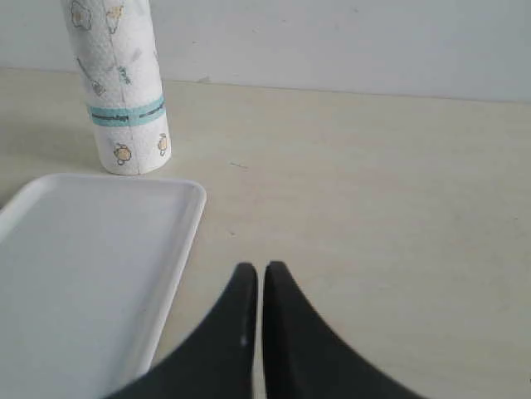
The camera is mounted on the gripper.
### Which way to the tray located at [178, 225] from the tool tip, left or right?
Left

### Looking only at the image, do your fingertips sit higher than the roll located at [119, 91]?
No

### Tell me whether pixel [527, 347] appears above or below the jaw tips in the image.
Below

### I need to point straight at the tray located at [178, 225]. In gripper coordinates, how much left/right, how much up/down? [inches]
3.1 in left, 4.2 in down

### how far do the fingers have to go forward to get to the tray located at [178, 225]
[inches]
About 10.1 in

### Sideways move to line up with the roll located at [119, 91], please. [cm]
14.2 cm left

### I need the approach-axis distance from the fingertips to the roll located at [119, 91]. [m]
About 0.321 m

